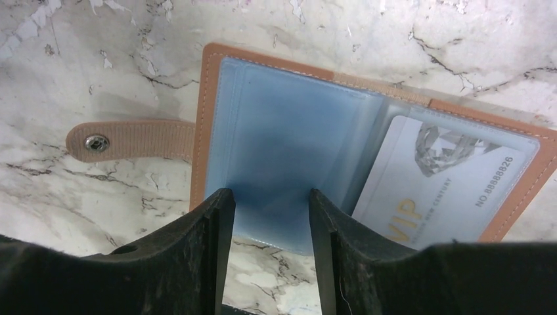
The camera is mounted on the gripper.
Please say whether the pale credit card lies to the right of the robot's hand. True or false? True.
